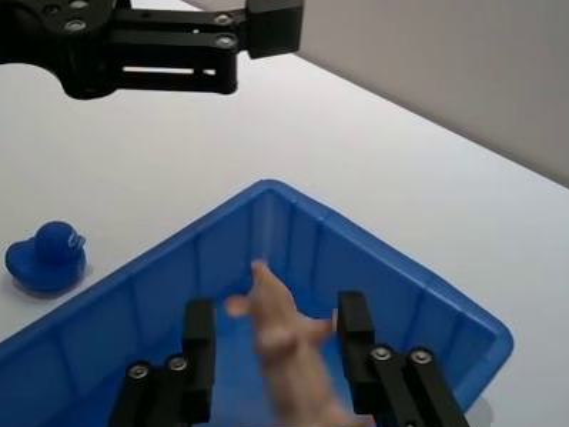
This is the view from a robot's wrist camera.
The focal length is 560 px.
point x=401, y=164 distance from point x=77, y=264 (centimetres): 29
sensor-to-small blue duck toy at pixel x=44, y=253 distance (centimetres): 37
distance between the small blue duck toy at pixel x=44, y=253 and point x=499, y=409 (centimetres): 30
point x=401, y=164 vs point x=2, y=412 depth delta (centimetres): 23
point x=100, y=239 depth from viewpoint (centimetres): 43
